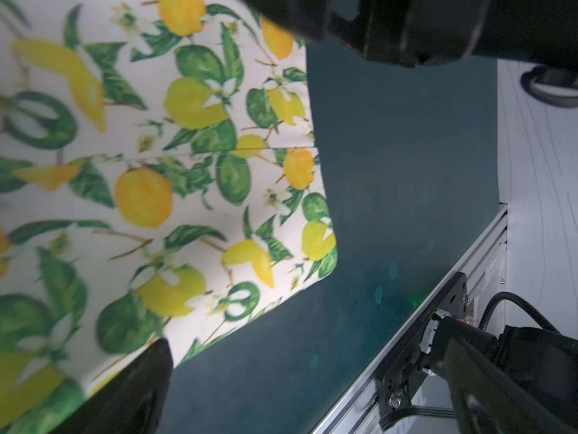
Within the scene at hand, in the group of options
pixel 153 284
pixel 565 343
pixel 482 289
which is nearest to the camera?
pixel 153 284

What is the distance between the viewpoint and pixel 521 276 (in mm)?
476

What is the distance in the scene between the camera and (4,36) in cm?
9.9

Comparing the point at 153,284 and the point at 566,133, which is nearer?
the point at 153,284

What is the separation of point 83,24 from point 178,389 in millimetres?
163

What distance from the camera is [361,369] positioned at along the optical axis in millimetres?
256

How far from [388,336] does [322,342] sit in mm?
95

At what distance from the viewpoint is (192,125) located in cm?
13.7

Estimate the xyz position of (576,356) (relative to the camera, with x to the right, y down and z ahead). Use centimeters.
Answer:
(24.9, 11.3, 23.1)

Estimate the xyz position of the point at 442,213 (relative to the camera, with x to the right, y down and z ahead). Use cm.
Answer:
(18.0, -0.4, 31.4)

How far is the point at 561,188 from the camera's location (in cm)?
38.0

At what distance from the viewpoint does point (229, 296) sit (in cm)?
15.9

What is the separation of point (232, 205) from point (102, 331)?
76 mm

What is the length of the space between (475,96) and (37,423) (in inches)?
17.87

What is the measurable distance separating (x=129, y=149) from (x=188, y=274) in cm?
6.1

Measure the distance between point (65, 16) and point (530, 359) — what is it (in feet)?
1.28

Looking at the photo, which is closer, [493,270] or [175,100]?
[175,100]

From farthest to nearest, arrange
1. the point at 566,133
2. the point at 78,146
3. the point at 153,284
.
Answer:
the point at 566,133, the point at 153,284, the point at 78,146

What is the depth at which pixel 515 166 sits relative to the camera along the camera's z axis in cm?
40.8

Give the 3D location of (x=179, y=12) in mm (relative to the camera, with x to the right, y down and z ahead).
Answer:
(-50, -88, 126)

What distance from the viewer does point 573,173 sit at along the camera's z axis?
36.3cm

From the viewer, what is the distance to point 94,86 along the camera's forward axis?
114 mm
